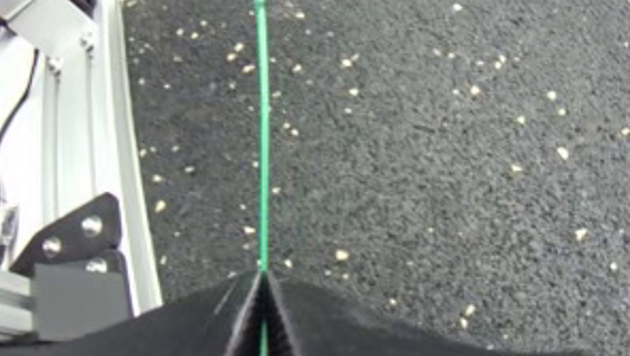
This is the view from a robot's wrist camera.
the spot at pixel (528,312) distance from lens (metres)	0.20
straight-line distance the spot at pixel (405,77) to the spot at pixel (339,316) (metres)	0.22
nearest pick (the spot at pixel (439,299), the spot at pixel (162,252))	spot at pixel (439,299)
